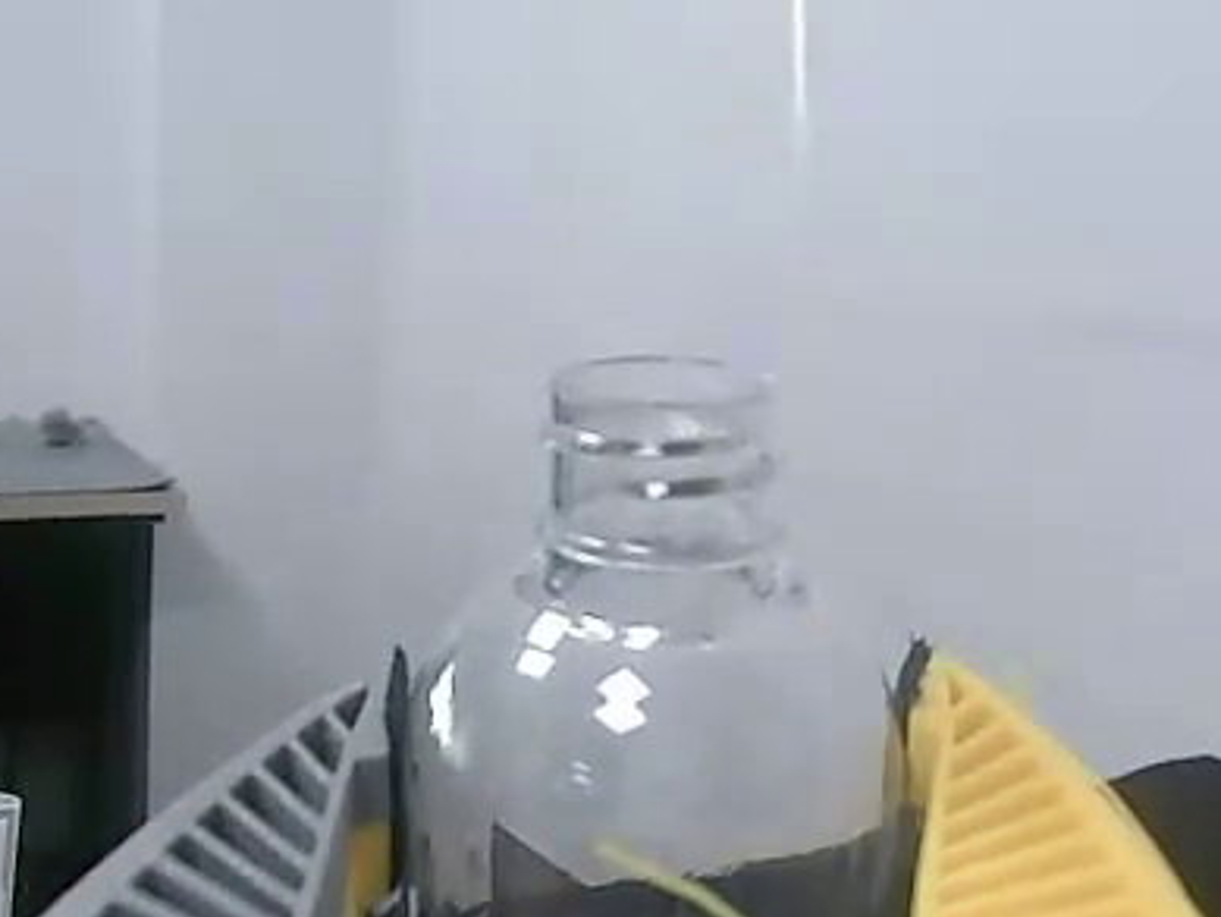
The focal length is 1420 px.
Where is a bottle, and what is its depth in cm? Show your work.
Location: (654, 695)
Edges: (409, 792), (896, 792)
Size in pixels = 896 - 409 = 487 px
Actual size ≈ 4.1 cm
Distance from the camera = focal length × actual size / size in pixels = 1420 × 4.1 / 487 = 12.0 cm
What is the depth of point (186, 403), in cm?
172.2
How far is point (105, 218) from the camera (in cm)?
173.3
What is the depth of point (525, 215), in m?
1.332
